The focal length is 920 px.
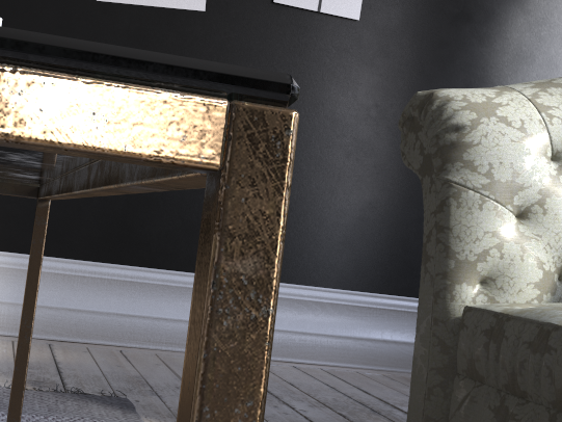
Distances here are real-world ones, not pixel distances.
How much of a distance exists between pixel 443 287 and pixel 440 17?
92.4 inches

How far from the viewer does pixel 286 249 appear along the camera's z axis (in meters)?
4.00

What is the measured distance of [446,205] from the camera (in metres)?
2.18

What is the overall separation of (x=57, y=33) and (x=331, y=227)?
1.44 metres

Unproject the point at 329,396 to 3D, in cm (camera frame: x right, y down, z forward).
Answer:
(16, 63, 321)

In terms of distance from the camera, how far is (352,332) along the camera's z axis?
13.4ft

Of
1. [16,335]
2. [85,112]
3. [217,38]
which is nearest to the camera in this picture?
[85,112]

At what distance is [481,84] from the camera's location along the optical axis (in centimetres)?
428

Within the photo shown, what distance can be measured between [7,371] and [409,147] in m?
1.43

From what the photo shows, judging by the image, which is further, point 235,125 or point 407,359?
point 407,359

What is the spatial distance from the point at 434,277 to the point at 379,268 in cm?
196

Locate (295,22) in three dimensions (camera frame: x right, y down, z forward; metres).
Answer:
(0.06, -0.83, 4.01)

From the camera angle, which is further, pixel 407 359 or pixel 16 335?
pixel 407 359

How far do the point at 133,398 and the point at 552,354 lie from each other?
136 cm

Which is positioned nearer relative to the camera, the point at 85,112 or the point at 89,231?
the point at 85,112

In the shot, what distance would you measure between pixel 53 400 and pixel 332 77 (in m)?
2.10

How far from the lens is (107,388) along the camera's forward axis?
9.19ft

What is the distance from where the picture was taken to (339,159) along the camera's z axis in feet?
13.4

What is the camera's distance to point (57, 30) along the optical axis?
12.2ft

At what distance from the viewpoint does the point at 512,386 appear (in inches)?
73.4

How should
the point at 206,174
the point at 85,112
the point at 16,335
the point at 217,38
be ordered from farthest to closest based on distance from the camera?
the point at 217,38 → the point at 16,335 → the point at 206,174 → the point at 85,112

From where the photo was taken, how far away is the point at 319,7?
4028mm

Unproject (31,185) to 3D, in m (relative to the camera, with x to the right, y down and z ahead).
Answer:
(-0.45, -0.05, 1.65)
